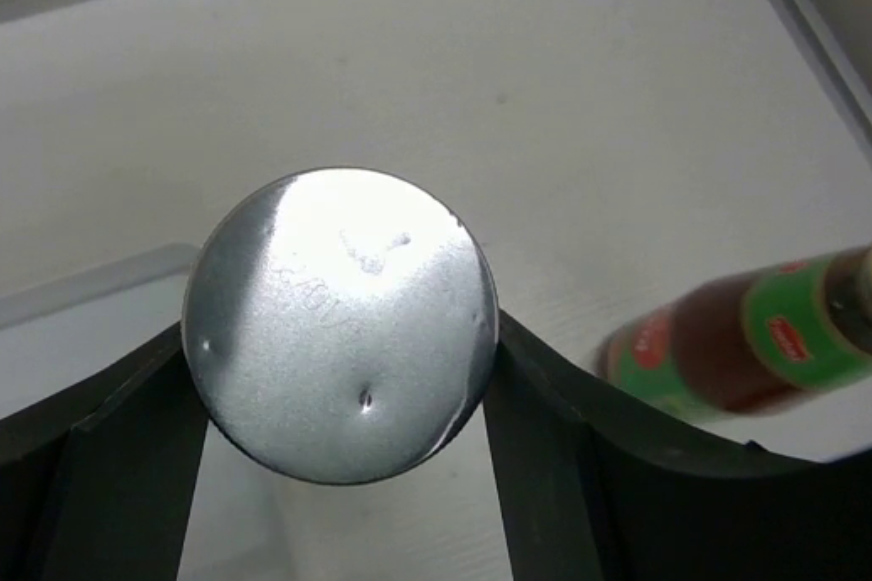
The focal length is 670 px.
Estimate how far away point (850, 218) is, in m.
0.366
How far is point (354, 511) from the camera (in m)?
0.310
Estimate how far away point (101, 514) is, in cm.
8.6
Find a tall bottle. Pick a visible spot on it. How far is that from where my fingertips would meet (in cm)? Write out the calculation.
Where the fingertips would meet: pixel (346, 327), depth ≈ 14.9 cm
Tall bottle: pixel (760, 341), depth ≈ 20.7 cm
Forward = object depth − fingertip depth = 20.7 − 14.9 = 5.8 cm
Right of the fingertips ≈ 12.9 cm
Down from the fingertips ≈ 1.2 cm
Total distance = √(forward² + right² + down²) = √(5.8² + 12.9² + 1.2²) = 14.2 cm
